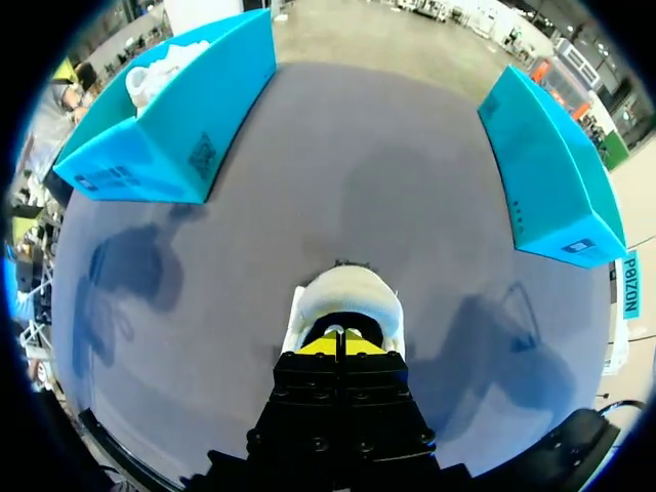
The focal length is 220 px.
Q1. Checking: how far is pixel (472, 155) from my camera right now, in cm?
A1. 26.6 cm

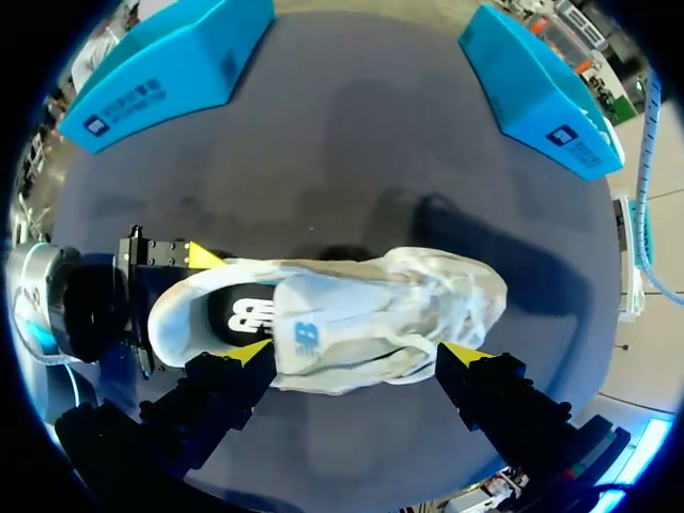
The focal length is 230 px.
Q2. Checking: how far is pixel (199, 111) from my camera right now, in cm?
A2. 20.0 cm

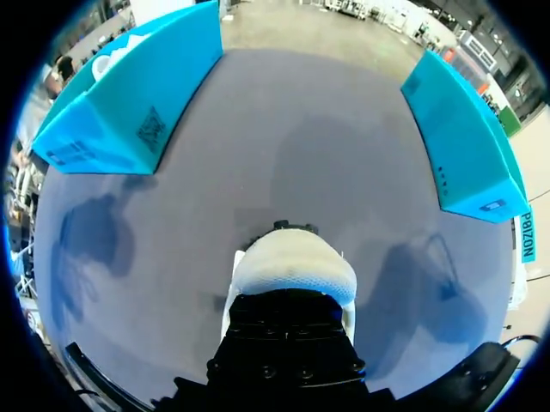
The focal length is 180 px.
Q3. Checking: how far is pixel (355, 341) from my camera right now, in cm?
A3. 15.2 cm

